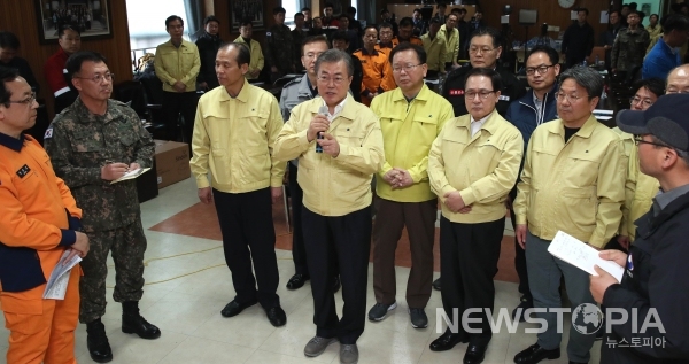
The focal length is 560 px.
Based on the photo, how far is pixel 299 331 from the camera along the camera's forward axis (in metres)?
3.21

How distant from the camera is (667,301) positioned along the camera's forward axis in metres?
1.40

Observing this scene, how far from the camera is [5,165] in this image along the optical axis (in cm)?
215

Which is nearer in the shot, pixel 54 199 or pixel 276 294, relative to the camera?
pixel 54 199

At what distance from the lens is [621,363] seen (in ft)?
5.41

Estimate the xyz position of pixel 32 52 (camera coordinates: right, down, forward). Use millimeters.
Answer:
(-3270, -1361, 5887)

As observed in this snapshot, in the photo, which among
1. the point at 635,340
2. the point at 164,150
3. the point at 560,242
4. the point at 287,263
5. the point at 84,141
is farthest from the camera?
the point at 164,150

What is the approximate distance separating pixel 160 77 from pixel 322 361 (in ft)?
15.4

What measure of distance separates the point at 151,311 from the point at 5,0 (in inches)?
157

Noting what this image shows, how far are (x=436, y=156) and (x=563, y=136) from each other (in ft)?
1.98

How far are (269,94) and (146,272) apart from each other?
1711 mm

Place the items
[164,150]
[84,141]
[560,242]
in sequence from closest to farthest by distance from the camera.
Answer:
[560,242] < [84,141] < [164,150]

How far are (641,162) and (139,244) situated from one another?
2.46 metres

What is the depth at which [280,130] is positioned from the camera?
297cm

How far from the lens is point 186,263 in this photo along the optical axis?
4.11 metres

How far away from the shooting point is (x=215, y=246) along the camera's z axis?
14.4ft

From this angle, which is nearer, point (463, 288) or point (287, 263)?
point (463, 288)

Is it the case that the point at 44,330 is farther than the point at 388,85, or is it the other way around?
the point at 388,85

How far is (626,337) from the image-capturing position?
60.8 inches

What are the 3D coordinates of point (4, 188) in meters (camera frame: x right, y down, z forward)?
(-1.29, 0.03, 2.13)

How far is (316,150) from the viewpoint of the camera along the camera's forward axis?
2535 mm

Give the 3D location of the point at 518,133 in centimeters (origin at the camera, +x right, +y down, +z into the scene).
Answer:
(83, -23, 268)

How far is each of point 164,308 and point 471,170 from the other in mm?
2076
